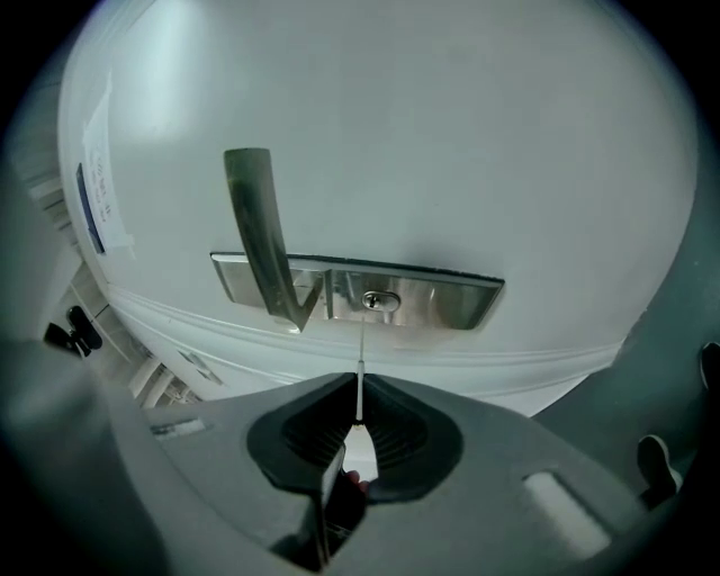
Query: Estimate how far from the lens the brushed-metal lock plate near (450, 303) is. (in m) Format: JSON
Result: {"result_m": 0.160}
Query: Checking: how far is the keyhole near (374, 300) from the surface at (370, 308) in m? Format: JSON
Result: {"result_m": 0.011}
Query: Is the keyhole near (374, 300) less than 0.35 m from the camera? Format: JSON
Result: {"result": true}
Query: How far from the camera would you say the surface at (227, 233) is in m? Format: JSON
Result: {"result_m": 0.145}
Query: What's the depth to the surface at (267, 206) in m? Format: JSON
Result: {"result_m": 0.079}
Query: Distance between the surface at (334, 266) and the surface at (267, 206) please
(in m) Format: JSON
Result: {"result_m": 0.079}
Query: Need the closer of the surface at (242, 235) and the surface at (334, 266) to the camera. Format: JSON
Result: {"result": "surface at (242, 235)"}
